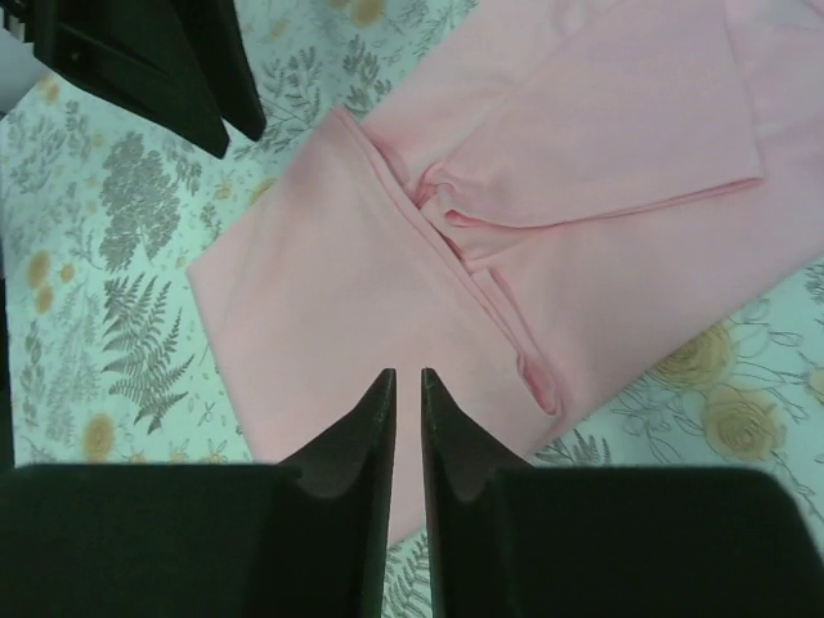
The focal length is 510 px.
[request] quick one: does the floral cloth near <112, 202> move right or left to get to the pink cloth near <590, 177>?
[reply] right
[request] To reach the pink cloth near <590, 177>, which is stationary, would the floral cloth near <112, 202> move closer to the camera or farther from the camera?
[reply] closer
